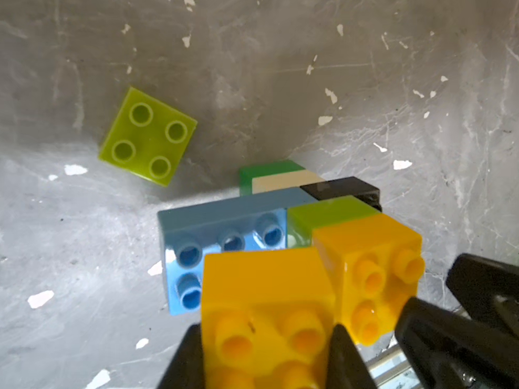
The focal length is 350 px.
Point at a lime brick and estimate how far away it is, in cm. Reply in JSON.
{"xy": [149, 136], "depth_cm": 15.1}
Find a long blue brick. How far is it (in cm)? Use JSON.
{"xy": [240, 224], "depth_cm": 13.8}
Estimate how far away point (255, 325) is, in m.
0.082
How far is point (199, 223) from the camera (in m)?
0.132
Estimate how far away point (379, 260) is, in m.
0.112
